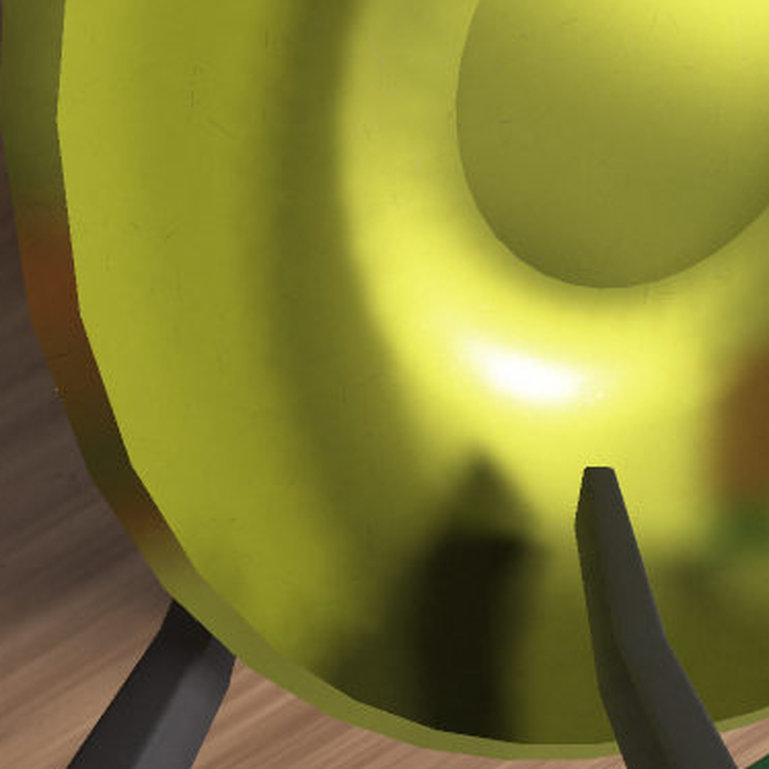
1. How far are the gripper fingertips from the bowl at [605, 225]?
49 millimeters
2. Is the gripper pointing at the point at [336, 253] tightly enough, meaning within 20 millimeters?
no
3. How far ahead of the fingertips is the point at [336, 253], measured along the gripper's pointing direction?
8 millimeters
